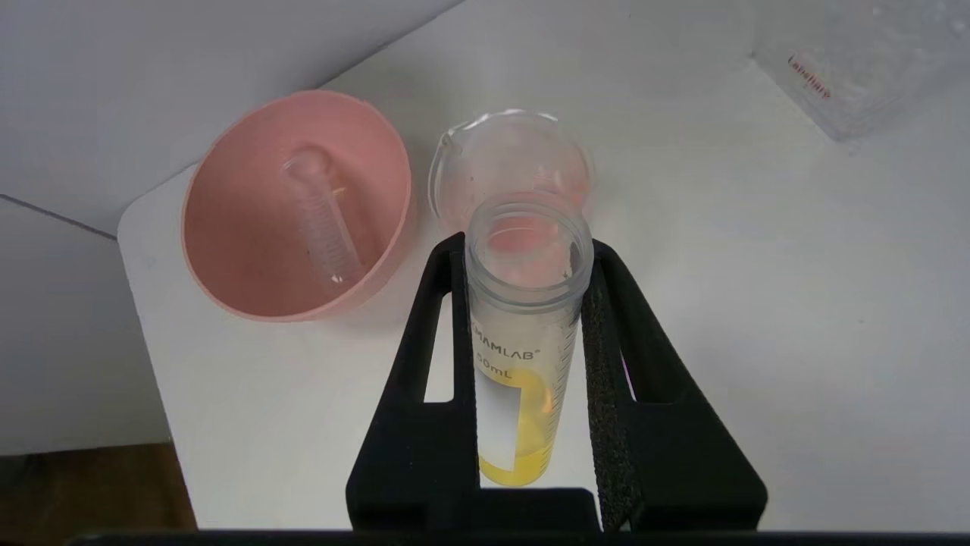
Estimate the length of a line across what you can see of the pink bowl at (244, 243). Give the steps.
Actual size: about 14.5 cm
Edge pixels: (182, 221), (411, 192)
Apparent size = sqrt((411 - 182)^2 + (221 - 192)^2) = 231 px
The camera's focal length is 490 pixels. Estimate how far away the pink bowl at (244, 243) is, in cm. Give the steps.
Depth = focal length * actual size / apparent size = 490 * 14.5 / 231 = 30.8 cm
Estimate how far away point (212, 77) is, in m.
0.352
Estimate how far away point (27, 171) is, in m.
0.336
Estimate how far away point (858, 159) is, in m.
0.313
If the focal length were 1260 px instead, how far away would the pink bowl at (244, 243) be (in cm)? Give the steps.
Depth = focal length * actual size / apparent size = 1260 * 14.5 / 231 = 79.1 cm
